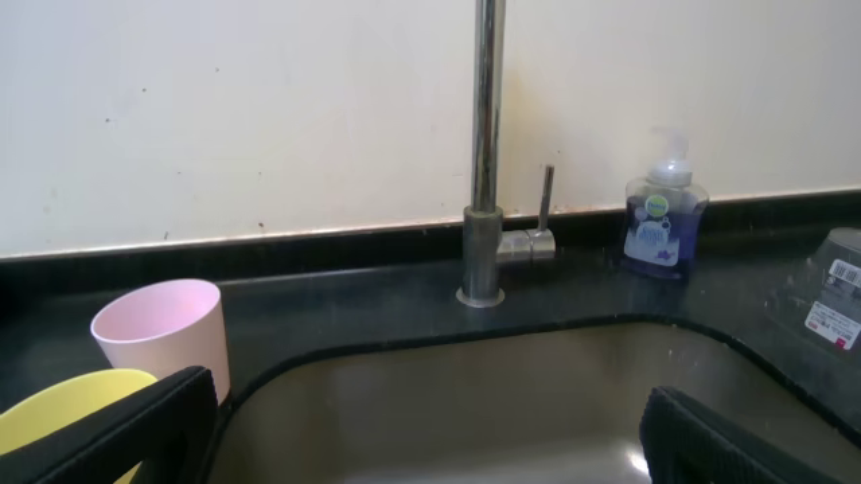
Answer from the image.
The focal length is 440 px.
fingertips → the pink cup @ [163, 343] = 23.7cm
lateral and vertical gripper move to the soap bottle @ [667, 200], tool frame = right: 24.0cm and down: 9.7cm
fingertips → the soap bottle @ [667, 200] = 43.9cm
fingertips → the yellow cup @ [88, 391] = 23.6cm
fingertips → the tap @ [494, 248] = 31.7cm
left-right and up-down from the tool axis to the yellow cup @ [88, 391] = left: 18.7cm and down: 10.5cm
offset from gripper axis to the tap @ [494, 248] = right: 5.5cm and down: 11.8cm
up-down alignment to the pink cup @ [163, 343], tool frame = down: 10.3cm
